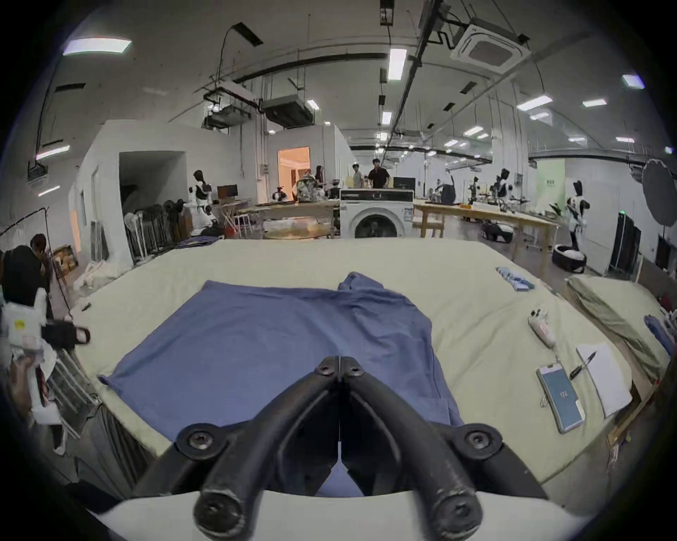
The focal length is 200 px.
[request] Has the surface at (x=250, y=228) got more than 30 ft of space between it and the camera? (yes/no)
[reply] No.
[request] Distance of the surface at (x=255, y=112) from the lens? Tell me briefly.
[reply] Looking through the camera, the surface at (x=255, y=112) is about 15.4 ft away.
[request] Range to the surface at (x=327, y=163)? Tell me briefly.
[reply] In camera coordinates, the surface at (x=327, y=163) has a depth of 19.2 ft.
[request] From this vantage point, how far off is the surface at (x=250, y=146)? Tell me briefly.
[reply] The surface at (x=250, y=146) appears at a camera distance of 17.0 ft.
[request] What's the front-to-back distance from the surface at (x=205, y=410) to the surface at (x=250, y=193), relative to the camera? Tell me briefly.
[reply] The front-to-back separation from the surface at (x=205, y=410) back to the surface at (x=250, y=193) is 18.3 ft.
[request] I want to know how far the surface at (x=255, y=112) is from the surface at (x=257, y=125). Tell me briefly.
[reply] The distance separating the surface at (x=255, y=112) and the surface at (x=257, y=125) is roughly 1.5 ft.
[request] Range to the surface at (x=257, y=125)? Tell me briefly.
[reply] From the viewpoint of this photo, the surface at (x=257, y=125) is 16.4 ft away.
